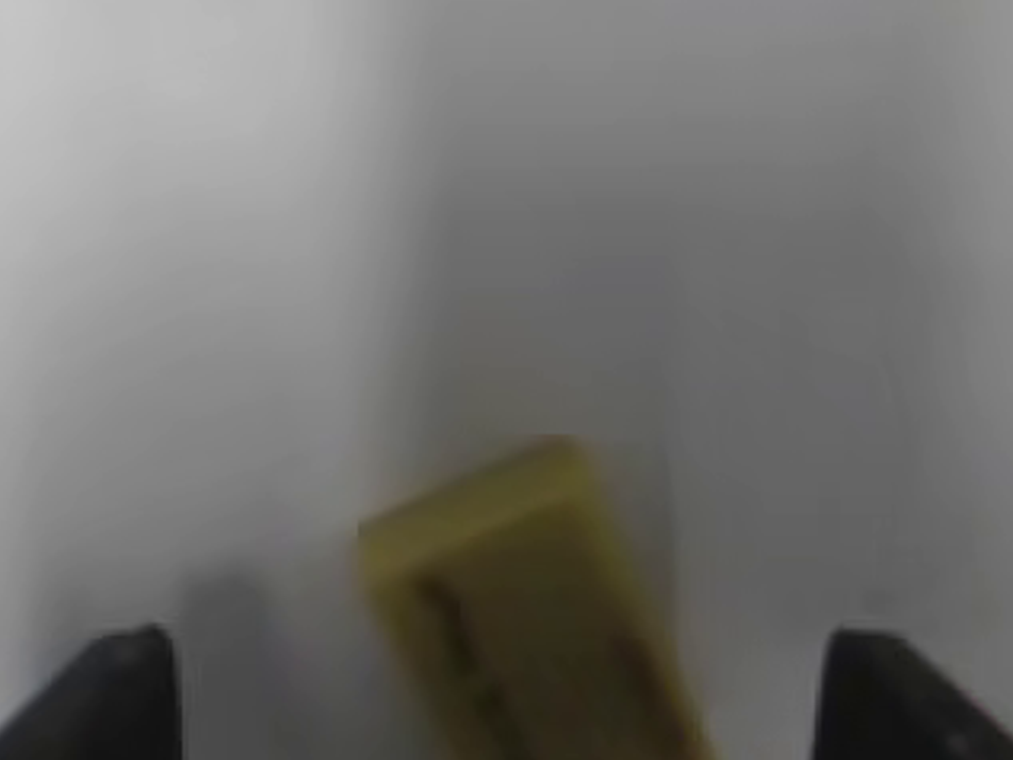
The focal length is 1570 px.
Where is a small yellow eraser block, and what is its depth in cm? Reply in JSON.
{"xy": [506, 592], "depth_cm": 12.8}
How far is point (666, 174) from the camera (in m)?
0.13
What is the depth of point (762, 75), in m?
0.13
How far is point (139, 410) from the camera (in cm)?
13.5
